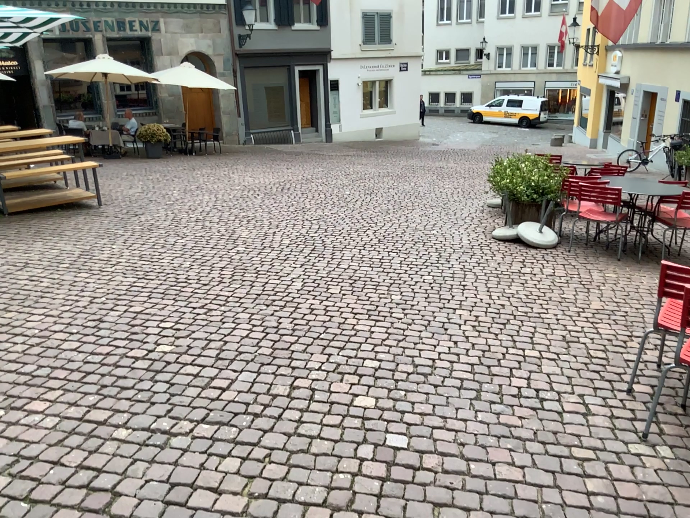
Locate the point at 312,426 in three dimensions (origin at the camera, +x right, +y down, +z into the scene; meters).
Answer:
(-0.12, 0.78, 2.69)

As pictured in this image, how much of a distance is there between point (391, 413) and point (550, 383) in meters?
0.98

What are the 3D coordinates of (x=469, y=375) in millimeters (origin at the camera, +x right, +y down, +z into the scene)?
(739, 658, 3252)

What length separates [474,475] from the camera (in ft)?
7.68

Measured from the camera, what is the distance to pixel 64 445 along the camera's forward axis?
2494mm

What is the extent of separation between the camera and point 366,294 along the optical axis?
15.5 feet

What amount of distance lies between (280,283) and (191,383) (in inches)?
77.2

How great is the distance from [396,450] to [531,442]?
0.62 metres

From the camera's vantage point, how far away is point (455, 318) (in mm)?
4176

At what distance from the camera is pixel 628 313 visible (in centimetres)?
447

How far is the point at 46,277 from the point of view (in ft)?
16.1

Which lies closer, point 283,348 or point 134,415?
point 134,415

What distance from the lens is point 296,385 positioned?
308 cm

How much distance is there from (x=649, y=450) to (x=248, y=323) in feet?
8.19

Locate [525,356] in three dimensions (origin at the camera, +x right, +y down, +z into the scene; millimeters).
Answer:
(1154, 599, 3535)

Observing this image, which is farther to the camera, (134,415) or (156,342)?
(156,342)

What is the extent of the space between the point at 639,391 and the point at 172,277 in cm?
366

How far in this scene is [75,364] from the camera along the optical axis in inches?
129

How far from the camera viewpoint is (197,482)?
2.25 m

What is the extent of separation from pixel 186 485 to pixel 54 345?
1763mm
